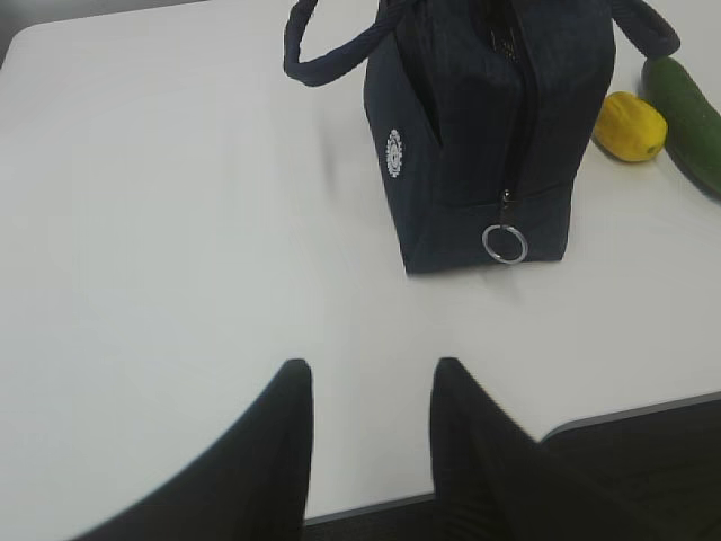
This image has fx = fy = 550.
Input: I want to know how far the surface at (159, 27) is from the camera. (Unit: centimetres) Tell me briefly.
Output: From the lens, the surface at (159, 27) is about 61.5 cm away.
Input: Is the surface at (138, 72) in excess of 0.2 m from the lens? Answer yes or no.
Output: Yes
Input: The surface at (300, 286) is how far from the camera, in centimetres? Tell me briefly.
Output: The distance from the camera to the surface at (300, 286) is 40.3 cm.
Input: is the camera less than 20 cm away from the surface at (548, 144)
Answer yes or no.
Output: No
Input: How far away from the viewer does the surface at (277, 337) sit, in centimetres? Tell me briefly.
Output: The camera sees the surface at (277, 337) at a depth of 37.8 cm.
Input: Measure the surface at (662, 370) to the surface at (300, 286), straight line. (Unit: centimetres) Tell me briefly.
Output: As the crow flies, the surface at (662, 370) to the surface at (300, 286) is 24.9 cm.
